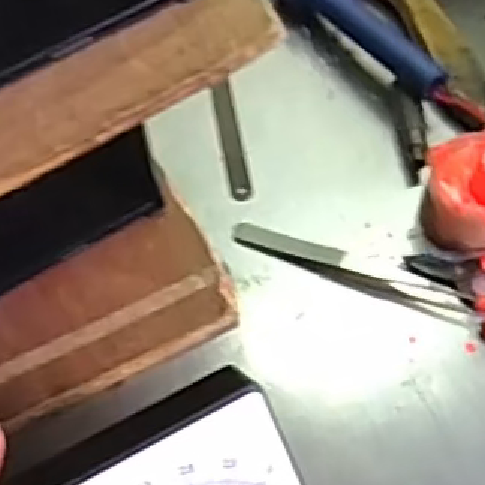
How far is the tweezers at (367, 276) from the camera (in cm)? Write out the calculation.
Opposite edges: (232, 227), (474, 313)
Physical size across the view ≈ 12.0 cm
Size in pixels = √((474 − 232)² + (313 − 227)²) = 257 px
Focal length ≈ 840 px
Depth = focal length × physical size ÷ size in pixels = 840 × 12.0 ÷ 257 = 39.2 cm
